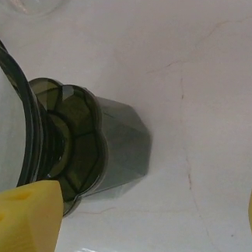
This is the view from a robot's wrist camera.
Where is the dark green dripper @ (84, 150) left-right relative to the gripper fingers, and how far in cm? Roughly is fine. Left 5 centimeters
Question for the scene: gripper goes 20 centimeters ahead in its facing direction — is the dark green dripper @ (84, 150) still beyond it? (Y/N) N
